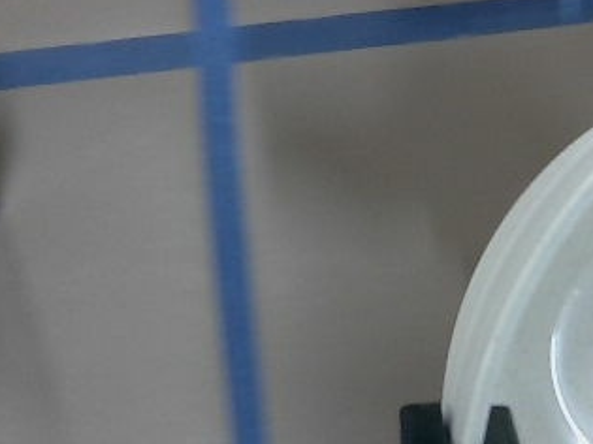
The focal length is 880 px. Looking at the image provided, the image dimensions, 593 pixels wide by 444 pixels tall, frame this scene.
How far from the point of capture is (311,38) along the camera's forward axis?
0.829ft

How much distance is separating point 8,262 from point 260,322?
0.251 ft

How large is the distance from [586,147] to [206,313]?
0.145m

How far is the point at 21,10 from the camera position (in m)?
0.253

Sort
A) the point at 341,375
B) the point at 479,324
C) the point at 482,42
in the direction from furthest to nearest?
the point at 341,375 > the point at 482,42 > the point at 479,324

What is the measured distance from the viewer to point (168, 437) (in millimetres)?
286

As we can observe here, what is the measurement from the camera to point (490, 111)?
256mm

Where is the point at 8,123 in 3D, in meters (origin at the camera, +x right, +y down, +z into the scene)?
(-0.082, -0.029, 0.263)

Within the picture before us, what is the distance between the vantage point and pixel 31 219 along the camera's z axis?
10.69 inches

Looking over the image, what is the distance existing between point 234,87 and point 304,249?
53 millimetres

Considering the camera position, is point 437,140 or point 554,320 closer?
point 554,320

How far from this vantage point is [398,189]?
26.4 cm

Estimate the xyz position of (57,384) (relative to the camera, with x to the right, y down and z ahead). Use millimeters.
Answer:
(-72, 49, 284)

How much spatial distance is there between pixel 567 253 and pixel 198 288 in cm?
12.2

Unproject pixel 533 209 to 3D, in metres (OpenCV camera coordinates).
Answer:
(0.047, -0.002, 0.171)

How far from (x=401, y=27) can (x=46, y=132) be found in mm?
107

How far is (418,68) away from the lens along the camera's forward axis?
0.254 metres

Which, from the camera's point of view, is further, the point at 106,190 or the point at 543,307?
the point at 106,190

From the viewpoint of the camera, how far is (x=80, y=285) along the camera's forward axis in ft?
0.905

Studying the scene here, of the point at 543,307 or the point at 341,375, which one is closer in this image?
the point at 543,307

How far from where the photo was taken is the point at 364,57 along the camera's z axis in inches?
10.00

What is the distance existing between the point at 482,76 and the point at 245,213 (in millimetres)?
82

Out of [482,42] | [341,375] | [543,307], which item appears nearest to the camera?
[543,307]
